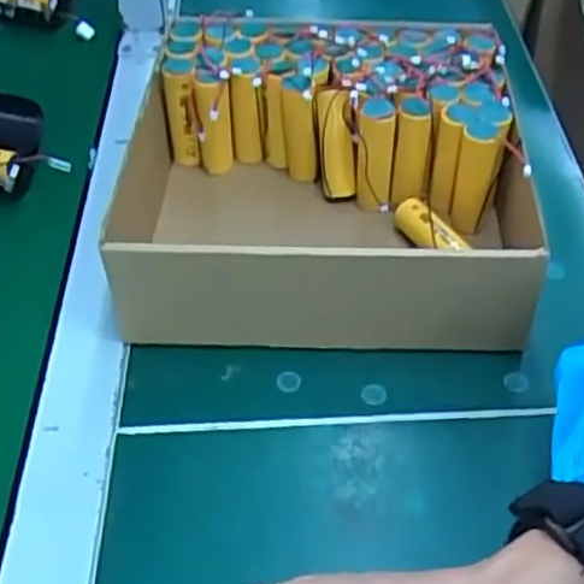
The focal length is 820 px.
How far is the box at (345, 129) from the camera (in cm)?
51.5
